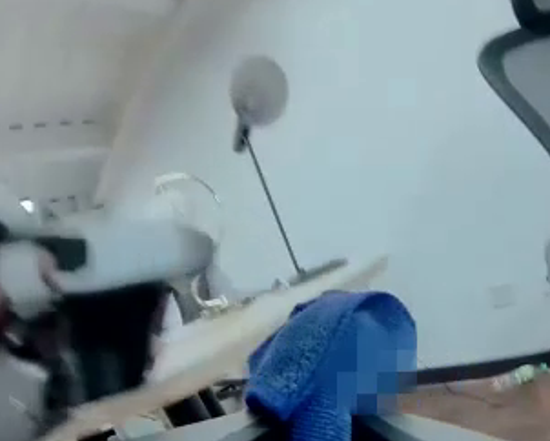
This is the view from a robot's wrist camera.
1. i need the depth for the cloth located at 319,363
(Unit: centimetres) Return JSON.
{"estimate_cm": 8.3}
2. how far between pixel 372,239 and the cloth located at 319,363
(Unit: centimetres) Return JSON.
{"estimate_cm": 105.6}
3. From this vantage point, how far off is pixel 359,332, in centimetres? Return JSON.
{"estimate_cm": 8.8}
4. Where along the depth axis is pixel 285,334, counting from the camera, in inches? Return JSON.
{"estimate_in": 3.8}
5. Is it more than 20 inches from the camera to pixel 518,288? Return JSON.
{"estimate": true}
